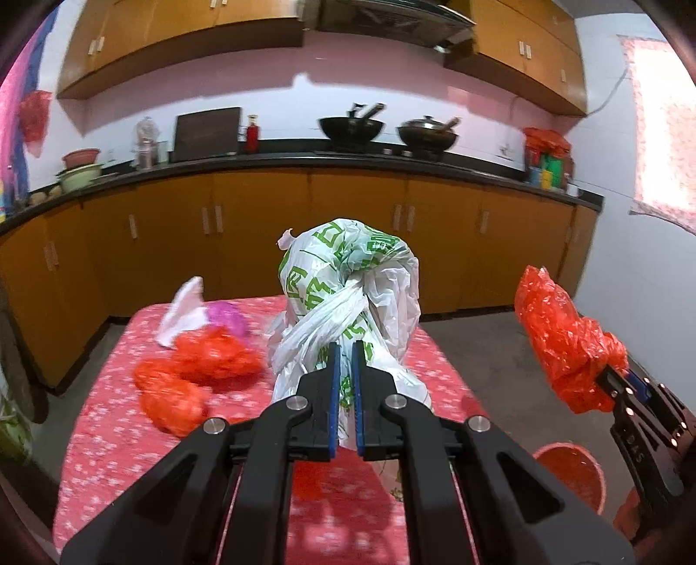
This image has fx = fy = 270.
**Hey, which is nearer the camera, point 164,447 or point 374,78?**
Point 164,447.

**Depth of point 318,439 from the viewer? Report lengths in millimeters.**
Approx. 66 mm.

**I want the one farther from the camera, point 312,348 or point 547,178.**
Point 547,178.

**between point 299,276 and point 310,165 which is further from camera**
Point 310,165.

